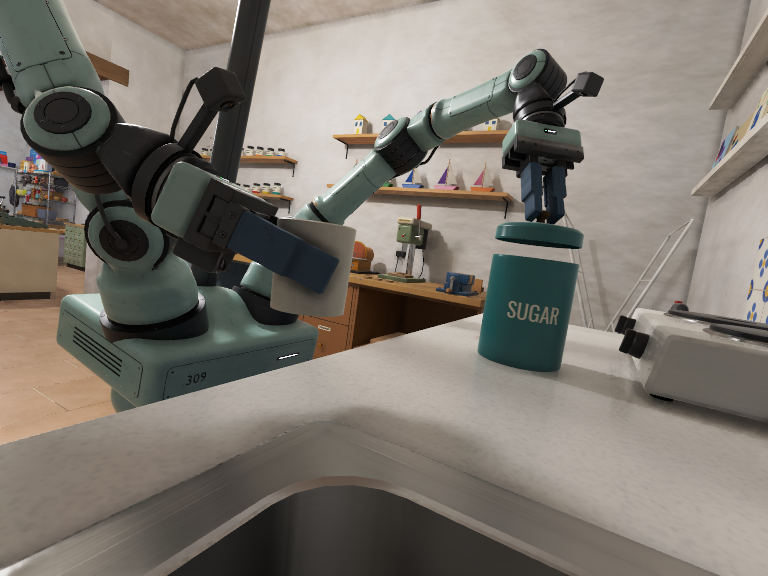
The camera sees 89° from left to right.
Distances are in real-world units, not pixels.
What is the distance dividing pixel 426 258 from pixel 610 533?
2502 mm

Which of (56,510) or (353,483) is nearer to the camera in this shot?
(56,510)

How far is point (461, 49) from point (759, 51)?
157.7 cm

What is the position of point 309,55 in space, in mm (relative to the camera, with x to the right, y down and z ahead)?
(-591, -1846, 3119)

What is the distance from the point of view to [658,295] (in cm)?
203.2

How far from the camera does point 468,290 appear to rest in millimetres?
2057

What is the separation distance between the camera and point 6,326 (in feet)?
10.49

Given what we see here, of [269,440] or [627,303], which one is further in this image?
[627,303]

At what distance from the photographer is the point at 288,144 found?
10.632 feet

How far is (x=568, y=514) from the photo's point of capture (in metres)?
0.19

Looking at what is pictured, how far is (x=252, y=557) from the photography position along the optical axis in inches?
6.71

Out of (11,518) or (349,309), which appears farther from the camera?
(349,309)

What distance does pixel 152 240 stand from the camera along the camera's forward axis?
1.836ft

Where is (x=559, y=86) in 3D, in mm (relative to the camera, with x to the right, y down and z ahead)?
(257, -295, 575)

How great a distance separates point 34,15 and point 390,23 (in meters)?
2.95

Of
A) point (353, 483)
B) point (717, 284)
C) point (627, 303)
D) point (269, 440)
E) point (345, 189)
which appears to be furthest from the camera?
point (627, 303)

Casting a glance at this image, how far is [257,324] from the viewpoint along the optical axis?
2.591ft

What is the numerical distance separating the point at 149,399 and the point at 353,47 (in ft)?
10.01

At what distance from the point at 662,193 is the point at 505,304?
206.2 centimetres

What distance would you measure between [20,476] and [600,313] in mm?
2405

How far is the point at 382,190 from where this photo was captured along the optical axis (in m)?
2.66

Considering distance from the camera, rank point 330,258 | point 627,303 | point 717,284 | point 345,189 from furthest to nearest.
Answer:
point 627,303 > point 717,284 > point 345,189 > point 330,258

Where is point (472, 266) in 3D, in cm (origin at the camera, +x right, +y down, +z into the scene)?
(56.4, -13.7, 250.6)
